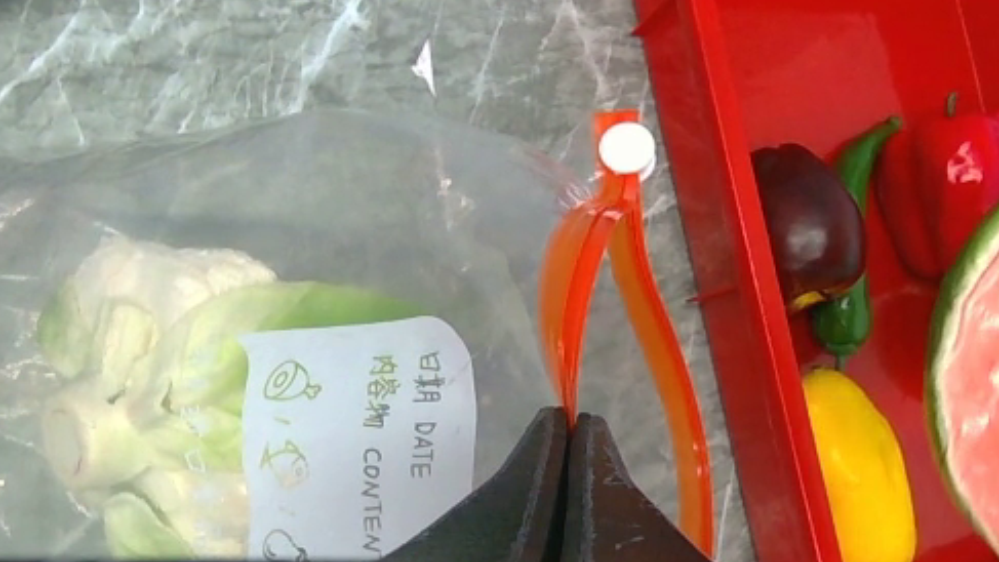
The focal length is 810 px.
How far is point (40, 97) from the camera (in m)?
0.313
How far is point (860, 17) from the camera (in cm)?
50.4
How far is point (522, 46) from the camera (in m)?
0.406
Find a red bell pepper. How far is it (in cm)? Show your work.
Location: (954, 165)
Opposite edges: (891, 237), (994, 113)
Size in pixels = sqrt((994 - 891)**2 + (237 - 113)**2) = 161 px
Real size ~ 8.7 cm
Distance from the camera = focal length * real size / size in pixels = 810 * 8.7 / 161 = 43.8 cm
